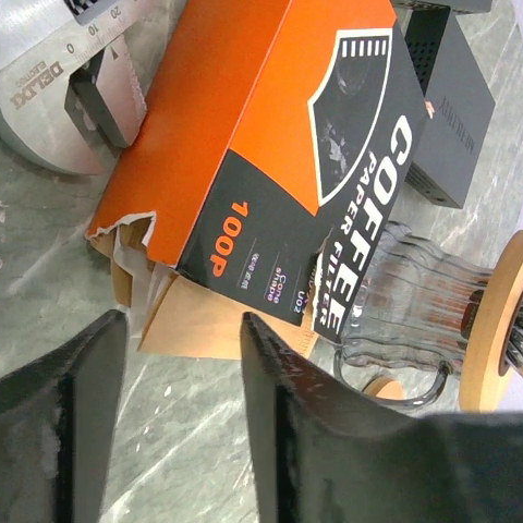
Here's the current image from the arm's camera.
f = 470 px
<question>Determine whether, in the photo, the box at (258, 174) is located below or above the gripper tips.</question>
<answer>Above</answer>
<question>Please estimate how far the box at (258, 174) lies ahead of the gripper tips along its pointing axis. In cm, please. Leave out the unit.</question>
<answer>3.9</answer>
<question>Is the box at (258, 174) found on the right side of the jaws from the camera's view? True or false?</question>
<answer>True</answer>
